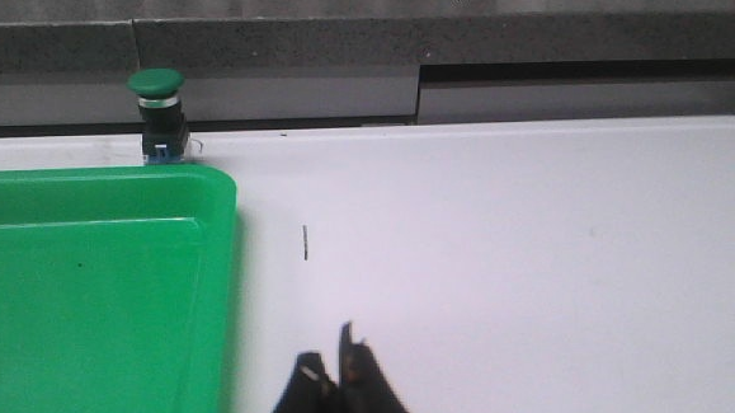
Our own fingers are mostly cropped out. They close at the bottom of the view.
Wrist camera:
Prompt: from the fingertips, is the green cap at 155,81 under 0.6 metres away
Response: Yes.

